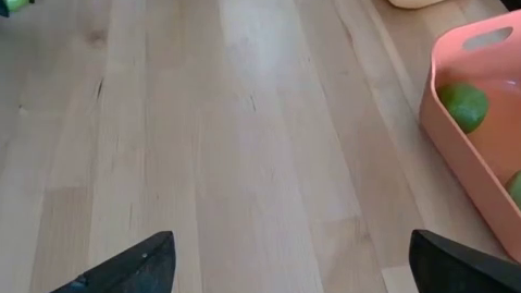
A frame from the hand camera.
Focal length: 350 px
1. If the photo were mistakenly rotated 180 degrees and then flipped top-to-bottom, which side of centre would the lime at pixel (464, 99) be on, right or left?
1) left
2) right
1) left
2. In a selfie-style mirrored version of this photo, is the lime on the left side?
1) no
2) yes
2) yes
